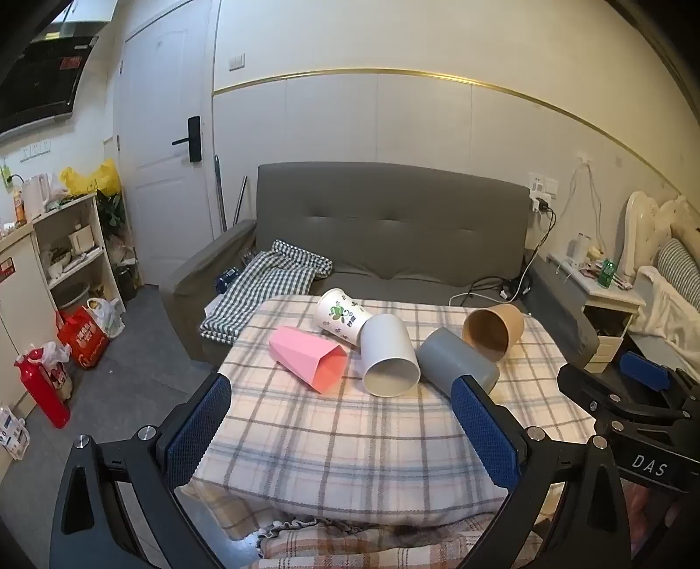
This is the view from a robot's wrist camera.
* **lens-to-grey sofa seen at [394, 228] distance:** 100.6 cm
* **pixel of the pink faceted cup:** [306, 359]
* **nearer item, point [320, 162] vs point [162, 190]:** point [320, 162]
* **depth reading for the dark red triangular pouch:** not in the image
